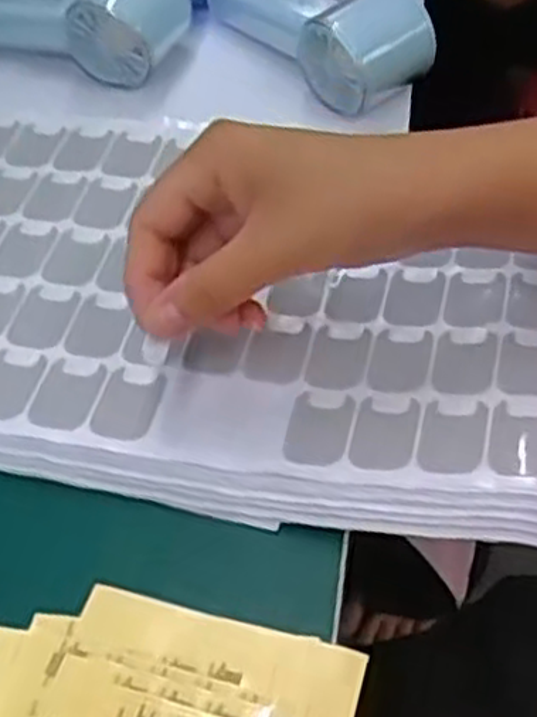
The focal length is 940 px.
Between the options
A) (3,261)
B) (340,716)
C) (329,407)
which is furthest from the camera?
(3,261)

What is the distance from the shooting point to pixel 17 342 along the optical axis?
416 mm

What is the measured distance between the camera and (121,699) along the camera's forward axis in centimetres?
33.2

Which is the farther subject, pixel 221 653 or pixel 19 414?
pixel 19 414

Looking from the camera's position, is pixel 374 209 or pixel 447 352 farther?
pixel 447 352

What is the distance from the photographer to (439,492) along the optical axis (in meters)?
0.339

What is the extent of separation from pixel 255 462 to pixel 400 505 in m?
0.058

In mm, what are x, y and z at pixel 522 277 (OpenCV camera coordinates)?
(110, -35, 398)

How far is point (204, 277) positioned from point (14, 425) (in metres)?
0.106

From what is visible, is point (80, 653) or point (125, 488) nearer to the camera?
point (80, 653)

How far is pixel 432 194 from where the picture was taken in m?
0.327

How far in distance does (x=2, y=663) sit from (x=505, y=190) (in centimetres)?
24.4

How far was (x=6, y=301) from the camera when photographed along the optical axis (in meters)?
0.434

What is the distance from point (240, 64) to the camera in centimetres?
57.1

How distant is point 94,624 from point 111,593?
0.48 inches

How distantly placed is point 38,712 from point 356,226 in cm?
19.7

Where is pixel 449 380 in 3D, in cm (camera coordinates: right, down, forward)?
(7.2, 0.8, 37.0)

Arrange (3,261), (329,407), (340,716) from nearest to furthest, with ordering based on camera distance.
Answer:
(340,716), (329,407), (3,261)

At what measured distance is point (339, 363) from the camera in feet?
1.282

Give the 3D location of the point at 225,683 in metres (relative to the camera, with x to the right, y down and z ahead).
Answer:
(-0.014, 0.111, 0.335)

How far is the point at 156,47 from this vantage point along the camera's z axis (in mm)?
543

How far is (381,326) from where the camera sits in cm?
40.0

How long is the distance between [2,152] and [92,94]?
89 mm
